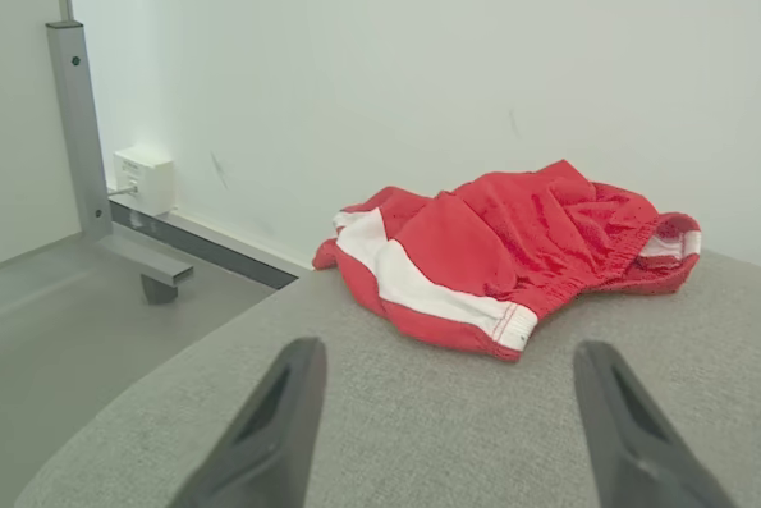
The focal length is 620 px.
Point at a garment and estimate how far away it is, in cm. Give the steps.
Location: (507, 250)
Edges: (349, 289), (701, 234)
Span in the image = √((701 − 349)² + (289 − 234)²) = 356 px
Actual span ≈ 24.2 cm
Depth = focal length × actual span ÷ span in the image = 620 × 24.2 ÷ 356 = 42.1 cm
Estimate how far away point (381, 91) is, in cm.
78.4
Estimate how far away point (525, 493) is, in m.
0.270
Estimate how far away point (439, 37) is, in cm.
72.5
